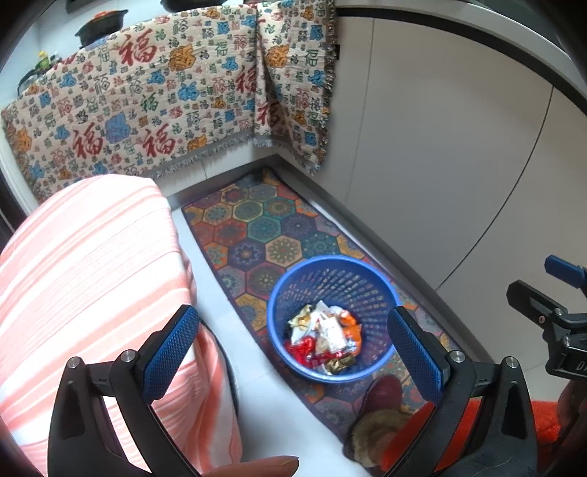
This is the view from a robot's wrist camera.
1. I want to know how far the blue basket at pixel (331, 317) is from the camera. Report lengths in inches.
22.2 inches
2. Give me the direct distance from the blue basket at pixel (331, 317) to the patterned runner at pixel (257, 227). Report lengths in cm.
45.3 centimetres
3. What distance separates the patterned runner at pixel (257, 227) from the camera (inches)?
33.8 inches
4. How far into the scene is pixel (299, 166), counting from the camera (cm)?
89.4 centimetres
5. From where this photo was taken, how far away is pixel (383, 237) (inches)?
26.7 inches
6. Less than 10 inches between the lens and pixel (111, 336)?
yes
